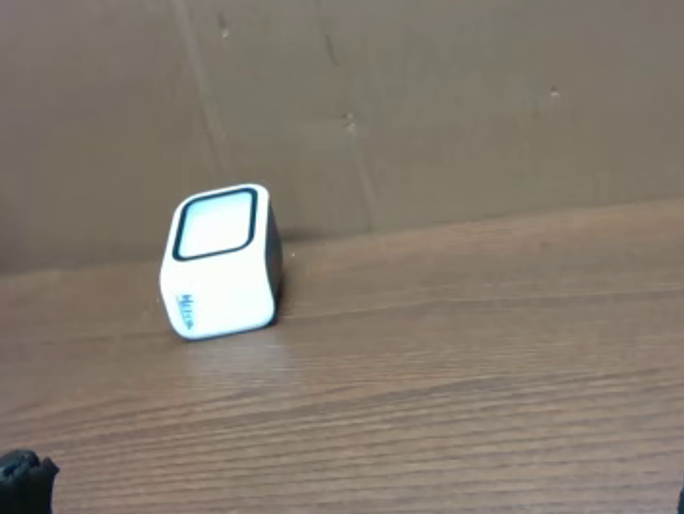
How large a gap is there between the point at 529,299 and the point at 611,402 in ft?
0.42

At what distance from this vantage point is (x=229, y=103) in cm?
63.3

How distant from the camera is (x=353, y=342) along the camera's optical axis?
476 mm

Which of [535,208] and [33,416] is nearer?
[33,416]

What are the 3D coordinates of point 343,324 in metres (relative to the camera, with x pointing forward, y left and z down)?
(0.503, -0.003, 0.054)

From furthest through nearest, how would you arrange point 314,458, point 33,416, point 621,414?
point 33,416 > point 314,458 > point 621,414

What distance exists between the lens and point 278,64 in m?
0.60

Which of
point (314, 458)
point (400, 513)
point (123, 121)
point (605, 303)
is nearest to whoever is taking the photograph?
point (400, 513)

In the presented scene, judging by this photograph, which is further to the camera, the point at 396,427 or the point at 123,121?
the point at 123,121

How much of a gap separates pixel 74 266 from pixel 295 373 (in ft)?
1.40

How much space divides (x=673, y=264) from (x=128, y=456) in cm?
41.4

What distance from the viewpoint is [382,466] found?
354 millimetres

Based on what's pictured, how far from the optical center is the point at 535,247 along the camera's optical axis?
542 mm

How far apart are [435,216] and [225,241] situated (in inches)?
8.58

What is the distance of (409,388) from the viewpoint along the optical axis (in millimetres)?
409

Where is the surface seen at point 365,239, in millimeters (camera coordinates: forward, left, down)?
(641, -25, -18)

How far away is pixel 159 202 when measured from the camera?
70.8 centimetres

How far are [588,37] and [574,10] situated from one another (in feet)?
0.08

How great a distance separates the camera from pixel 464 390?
1.292ft

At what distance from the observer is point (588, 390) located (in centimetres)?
36.6

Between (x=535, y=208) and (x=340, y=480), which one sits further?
(x=535, y=208)

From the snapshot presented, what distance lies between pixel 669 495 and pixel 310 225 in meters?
0.46

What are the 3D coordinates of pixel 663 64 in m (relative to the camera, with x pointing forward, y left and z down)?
(0.516, -0.274, -0.163)
